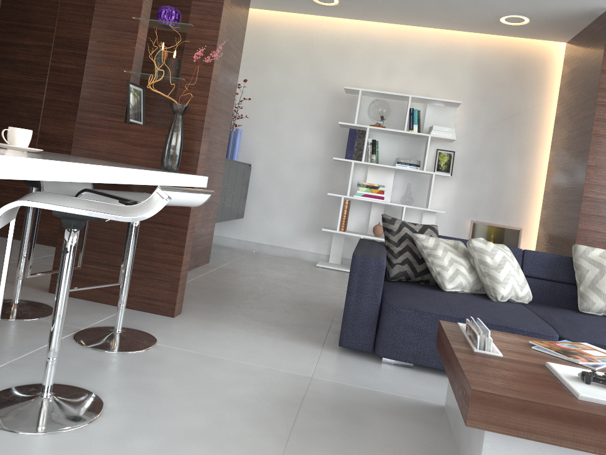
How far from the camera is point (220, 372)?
2281 millimetres

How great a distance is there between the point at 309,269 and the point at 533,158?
2.50 meters

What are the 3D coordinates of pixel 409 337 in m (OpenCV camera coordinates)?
(0.51, 0.52, 2.68)

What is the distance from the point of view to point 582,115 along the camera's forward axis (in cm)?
452

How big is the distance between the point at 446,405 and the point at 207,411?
3.18 ft

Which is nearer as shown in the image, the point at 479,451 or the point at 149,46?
the point at 479,451

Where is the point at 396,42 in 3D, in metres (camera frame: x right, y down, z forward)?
(0.98, -1.92, 5.56)

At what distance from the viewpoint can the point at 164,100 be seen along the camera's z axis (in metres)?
4.17

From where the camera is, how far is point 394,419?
6.87 feet

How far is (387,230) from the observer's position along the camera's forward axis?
3.38 meters

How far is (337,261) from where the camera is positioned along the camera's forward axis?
18.8 ft

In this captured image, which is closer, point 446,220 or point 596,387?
point 596,387

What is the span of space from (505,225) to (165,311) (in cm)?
380

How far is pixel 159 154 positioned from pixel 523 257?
2.30 m

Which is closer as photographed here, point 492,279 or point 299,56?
point 492,279

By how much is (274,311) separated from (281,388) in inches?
47.5

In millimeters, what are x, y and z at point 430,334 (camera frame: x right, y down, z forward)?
(606, 502, 2663)

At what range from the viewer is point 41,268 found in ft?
11.7

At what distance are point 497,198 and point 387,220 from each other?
2579 millimetres

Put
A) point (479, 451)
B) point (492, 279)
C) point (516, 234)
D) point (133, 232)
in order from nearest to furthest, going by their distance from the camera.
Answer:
point (479, 451), point (133, 232), point (492, 279), point (516, 234)

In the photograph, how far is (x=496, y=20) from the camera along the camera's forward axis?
16.0 ft

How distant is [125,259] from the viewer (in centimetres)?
242

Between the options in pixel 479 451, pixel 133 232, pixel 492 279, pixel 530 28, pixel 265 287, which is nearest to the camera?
pixel 479 451
